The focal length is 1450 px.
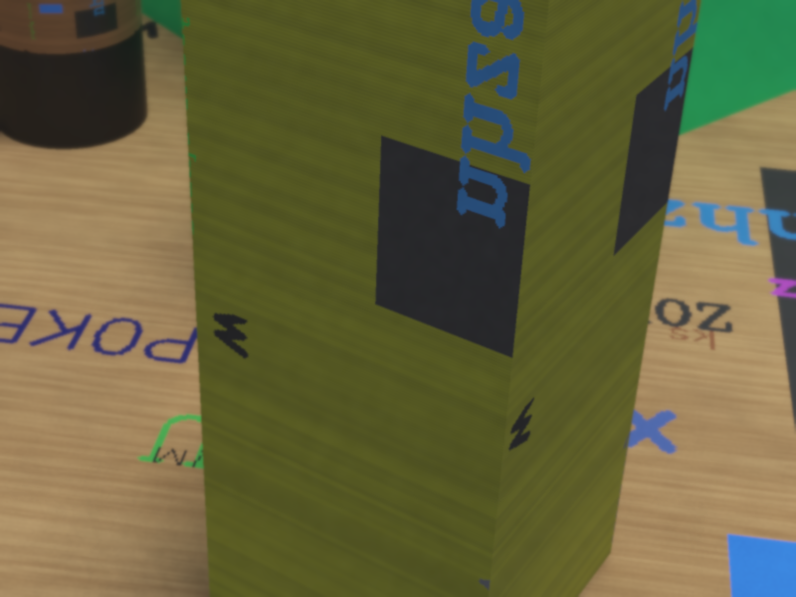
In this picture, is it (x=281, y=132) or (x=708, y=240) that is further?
(x=708, y=240)

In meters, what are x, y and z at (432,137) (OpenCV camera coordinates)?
(0.006, -0.029, 0.258)

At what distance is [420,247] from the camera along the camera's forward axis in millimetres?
271

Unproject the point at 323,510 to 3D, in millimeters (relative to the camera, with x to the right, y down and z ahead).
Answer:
(-17, 47, 323)

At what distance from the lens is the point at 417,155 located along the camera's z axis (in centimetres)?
26.1

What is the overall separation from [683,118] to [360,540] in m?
0.315

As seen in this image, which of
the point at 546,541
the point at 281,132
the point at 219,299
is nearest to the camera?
the point at 281,132

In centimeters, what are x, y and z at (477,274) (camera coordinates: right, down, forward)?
(1.5, -0.4, 26.7)

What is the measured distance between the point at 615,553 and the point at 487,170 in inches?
6.42

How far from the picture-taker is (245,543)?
34.5 centimetres

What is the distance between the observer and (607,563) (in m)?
0.381

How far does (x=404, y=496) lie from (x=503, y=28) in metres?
0.111

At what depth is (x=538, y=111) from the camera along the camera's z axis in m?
0.243

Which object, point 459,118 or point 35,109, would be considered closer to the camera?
point 459,118

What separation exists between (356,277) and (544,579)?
0.322ft

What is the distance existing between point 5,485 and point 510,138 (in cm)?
21.1

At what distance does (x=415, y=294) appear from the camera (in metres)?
0.277

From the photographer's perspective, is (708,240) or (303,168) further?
(708,240)

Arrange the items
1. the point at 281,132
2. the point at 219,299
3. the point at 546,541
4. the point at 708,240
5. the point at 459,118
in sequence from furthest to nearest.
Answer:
1. the point at 708,240
2. the point at 546,541
3. the point at 219,299
4. the point at 281,132
5. the point at 459,118

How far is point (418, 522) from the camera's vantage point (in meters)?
0.308

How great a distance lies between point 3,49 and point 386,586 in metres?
0.304

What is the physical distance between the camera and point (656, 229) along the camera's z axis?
1.057 feet

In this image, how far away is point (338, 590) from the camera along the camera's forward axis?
0.334m
